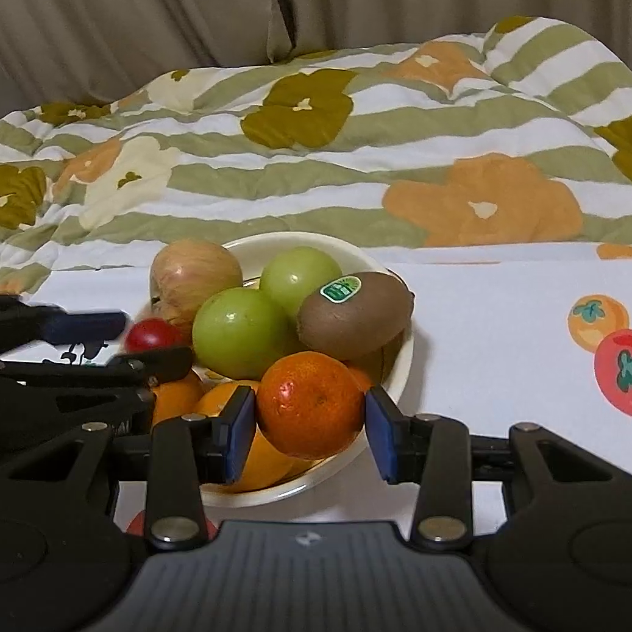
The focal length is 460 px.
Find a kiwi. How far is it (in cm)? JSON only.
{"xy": [358, 312], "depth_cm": 23.2}
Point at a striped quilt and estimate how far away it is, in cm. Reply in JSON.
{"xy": [507, 138], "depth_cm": 66.4}
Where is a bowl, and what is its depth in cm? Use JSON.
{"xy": [253, 251], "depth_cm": 34.3}
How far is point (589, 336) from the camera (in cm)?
25.3
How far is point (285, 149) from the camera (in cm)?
85.4
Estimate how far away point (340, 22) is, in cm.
111.5
